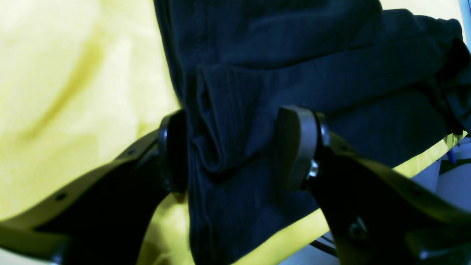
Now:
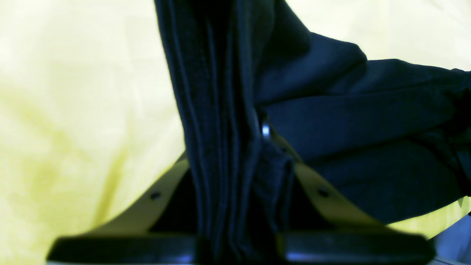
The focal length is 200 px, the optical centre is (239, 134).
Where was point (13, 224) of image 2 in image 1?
out of view
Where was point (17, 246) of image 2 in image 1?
out of view
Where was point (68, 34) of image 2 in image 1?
out of view
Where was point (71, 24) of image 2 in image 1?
out of view
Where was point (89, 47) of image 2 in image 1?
out of view
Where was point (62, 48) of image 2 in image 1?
out of view
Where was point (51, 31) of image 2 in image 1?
out of view
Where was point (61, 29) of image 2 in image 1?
out of view
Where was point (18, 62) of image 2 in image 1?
out of view
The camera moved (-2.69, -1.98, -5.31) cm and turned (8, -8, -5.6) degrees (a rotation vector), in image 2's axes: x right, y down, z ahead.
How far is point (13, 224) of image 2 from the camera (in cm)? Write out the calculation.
Match in image 1: out of view, so can't triangulate
Estimated depth ≈ 12.1 cm
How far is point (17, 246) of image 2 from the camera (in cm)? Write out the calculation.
Match in image 1: out of view, so can't triangulate
Estimated depth ≈ 12.1 cm
